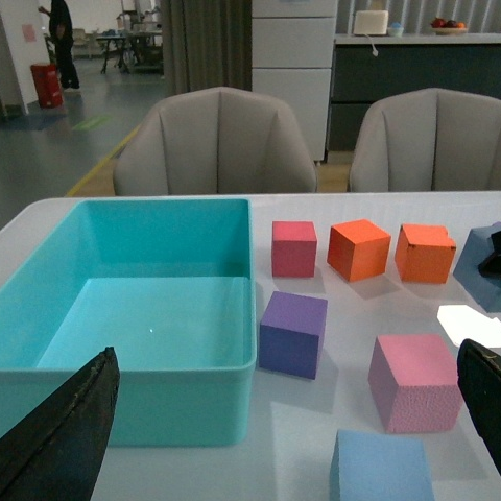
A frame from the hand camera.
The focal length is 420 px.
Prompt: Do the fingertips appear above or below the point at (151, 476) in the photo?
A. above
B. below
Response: A

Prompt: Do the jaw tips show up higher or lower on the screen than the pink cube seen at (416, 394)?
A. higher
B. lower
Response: A

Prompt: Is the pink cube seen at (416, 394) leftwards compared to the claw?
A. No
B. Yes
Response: A

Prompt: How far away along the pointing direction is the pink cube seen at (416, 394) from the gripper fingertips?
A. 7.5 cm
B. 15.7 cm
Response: B

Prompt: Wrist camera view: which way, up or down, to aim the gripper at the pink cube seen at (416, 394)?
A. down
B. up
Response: A

